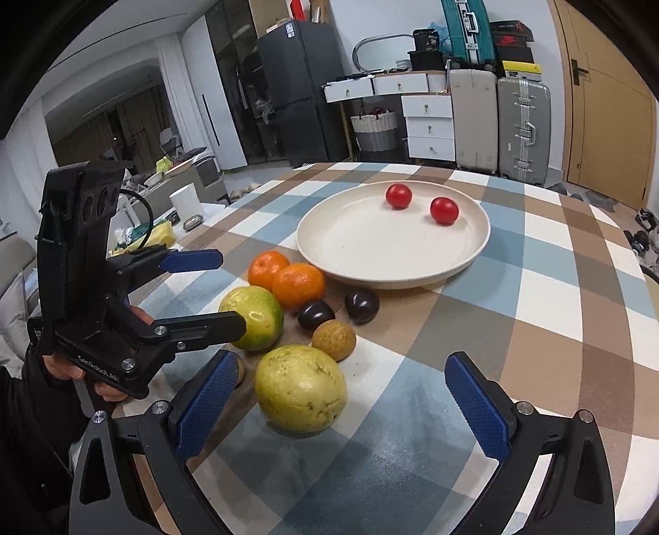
A string stretched from the point at (452, 392) to the dark fridge at (297, 91) would measure 2.395 m.
distance from the cream plate at (363, 247) to the point at (187, 133) is roughly 3.819 m
Measured from the camera, the dark fridge at (297, 91) is 1.698 m away.
The estimated depth of the cream plate at (363, 247) from the camera is 0.260 m.
The camera is separated from the point at (488, 435) by 0.064 m.
The point at (452, 392) is at a depth of 0.101 m.
From the lens, the point at (182, 150) is about 3.009 m away.
